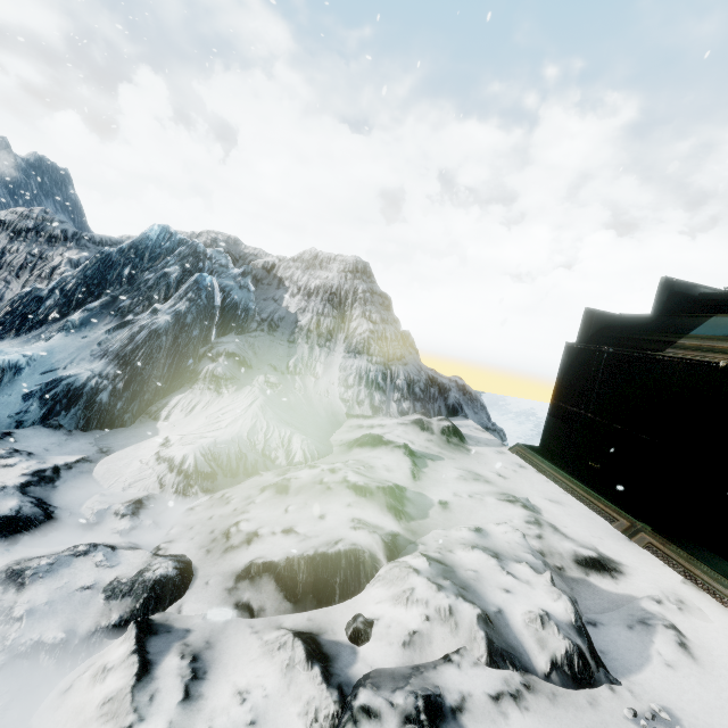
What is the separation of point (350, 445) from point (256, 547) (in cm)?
354

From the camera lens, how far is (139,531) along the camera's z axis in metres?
5.07

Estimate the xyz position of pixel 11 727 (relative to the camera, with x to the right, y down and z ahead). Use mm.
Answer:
(-2771, 2861, 2865)

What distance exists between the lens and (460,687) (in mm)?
2695

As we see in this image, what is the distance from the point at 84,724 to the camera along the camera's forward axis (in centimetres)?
271

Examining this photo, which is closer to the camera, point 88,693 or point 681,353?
point 88,693

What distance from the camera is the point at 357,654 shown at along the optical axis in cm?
308

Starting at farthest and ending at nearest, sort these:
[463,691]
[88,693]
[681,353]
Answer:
[681,353]
[88,693]
[463,691]

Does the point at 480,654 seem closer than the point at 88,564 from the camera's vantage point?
Yes

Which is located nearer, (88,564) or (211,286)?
(88,564)

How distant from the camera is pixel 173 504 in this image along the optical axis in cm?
591

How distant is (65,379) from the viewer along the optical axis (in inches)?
306

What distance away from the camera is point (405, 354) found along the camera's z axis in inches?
488

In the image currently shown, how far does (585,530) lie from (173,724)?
565 centimetres

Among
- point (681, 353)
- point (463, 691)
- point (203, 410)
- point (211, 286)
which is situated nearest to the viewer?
point (463, 691)

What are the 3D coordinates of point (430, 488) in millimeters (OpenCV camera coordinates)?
(1130, 2116, 6184)

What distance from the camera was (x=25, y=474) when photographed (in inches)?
216

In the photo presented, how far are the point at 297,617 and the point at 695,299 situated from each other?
1131cm

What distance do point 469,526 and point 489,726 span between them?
284cm

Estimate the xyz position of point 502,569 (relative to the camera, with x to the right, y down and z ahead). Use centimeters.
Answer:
(152, 225, 399)

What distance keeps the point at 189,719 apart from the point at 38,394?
294 inches

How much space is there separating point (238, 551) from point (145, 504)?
218 centimetres

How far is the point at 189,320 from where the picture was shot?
991 centimetres
